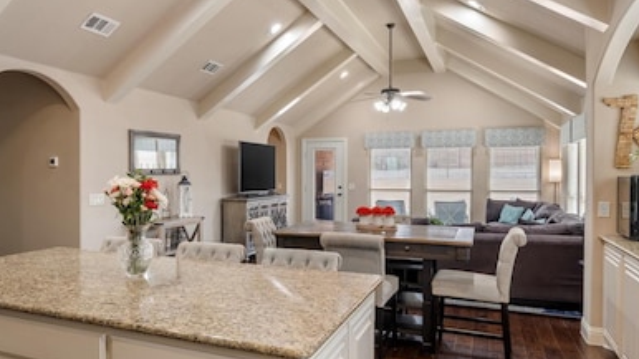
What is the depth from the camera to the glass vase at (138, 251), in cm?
228.5
